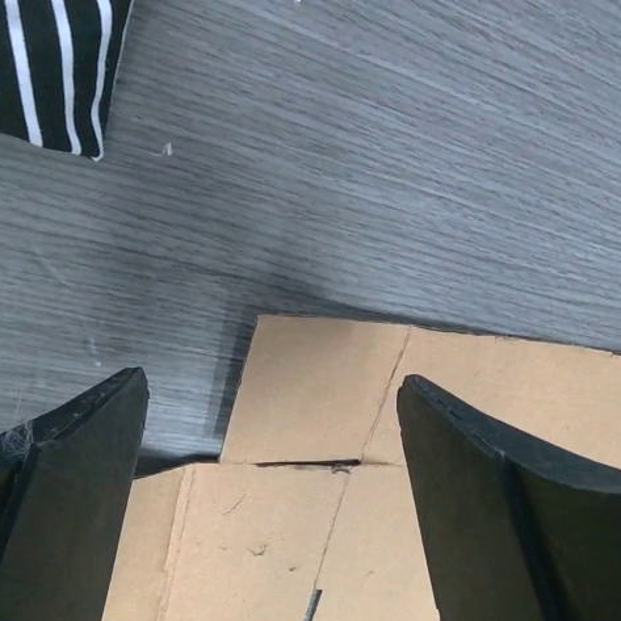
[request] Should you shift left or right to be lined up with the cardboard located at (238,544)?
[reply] Left.
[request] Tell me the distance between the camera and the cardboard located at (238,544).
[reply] 19.6 centimeters.
